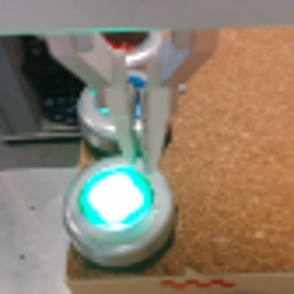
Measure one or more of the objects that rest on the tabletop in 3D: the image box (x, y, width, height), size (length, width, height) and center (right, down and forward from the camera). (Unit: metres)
1. round silver light: [63, 158, 112, 108], [0.065, 0.061, 0.037], [-0.017, 0.045, 0.235] m

